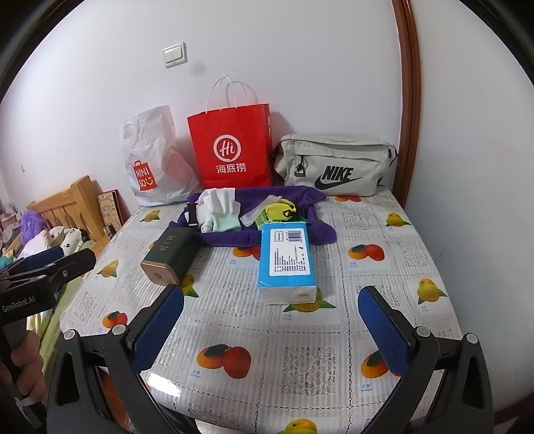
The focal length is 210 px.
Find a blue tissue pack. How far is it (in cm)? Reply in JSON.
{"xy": [287, 260], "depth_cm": 33.6}
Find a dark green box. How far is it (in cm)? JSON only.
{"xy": [169, 255], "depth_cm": 35.8}
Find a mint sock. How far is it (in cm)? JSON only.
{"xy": [224, 224], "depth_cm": 49.9}
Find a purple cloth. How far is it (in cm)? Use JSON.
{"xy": [234, 237], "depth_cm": 44.2}
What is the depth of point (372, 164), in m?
0.544
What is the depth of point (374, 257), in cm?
39.3
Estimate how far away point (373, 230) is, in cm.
46.6
